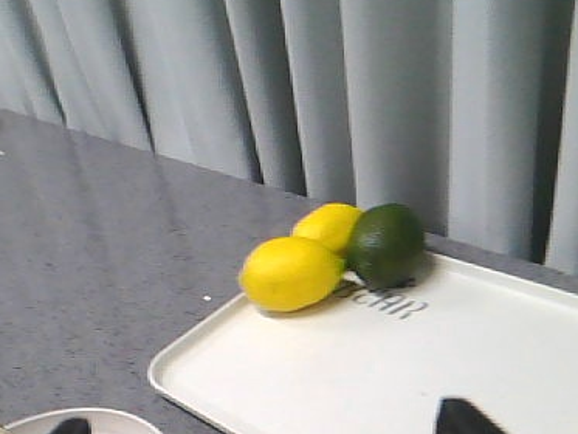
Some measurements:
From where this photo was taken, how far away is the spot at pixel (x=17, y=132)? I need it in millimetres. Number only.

1161

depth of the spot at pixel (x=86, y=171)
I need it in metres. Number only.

0.996

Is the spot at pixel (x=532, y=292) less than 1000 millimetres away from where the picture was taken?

yes

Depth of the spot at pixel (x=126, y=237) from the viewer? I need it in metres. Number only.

0.818

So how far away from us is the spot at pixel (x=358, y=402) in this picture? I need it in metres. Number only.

0.549

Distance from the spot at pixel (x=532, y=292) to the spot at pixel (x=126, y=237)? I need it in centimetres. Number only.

42.1

